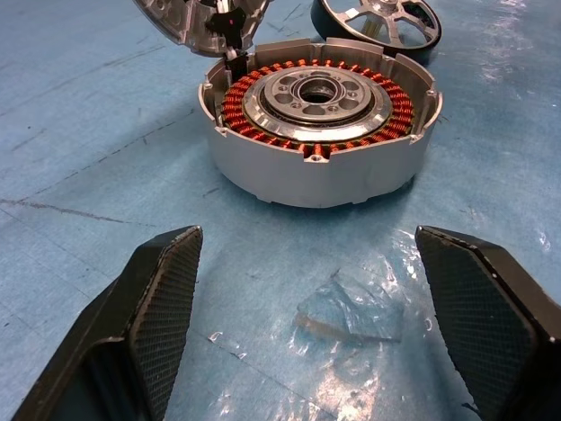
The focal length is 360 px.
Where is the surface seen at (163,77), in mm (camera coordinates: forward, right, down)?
(223, -74, -84)

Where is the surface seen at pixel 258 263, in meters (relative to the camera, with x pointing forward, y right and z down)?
(0.125, -0.008, 0.019)

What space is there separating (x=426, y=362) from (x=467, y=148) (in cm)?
11.1

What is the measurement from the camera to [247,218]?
14.0 cm

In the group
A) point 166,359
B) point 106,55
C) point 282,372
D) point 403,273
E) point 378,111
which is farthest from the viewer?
point 106,55

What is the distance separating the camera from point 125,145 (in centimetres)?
17.4

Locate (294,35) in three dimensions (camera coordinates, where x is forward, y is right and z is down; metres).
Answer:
(0.260, 0.010, -0.129)

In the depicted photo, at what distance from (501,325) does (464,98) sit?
0.175 metres

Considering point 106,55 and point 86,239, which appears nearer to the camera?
point 86,239

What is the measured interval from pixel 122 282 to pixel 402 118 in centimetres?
11.8

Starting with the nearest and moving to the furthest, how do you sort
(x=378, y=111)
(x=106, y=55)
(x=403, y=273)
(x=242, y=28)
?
(x=403, y=273) → (x=378, y=111) → (x=242, y=28) → (x=106, y=55)

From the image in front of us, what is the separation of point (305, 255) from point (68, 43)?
25.8 centimetres

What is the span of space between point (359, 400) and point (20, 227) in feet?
0.453

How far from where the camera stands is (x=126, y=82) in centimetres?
21.9

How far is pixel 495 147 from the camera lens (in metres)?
0.169

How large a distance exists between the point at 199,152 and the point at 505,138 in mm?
151

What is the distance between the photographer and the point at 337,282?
0.390 feet

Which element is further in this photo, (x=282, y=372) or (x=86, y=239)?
(x=86, y=239)

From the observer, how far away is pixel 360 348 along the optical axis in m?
0.104

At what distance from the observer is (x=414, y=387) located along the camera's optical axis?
96 mm

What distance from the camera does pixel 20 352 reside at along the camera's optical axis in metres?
0.104

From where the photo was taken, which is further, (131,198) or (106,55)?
(106,55)

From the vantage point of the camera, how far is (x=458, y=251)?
0.080 metres
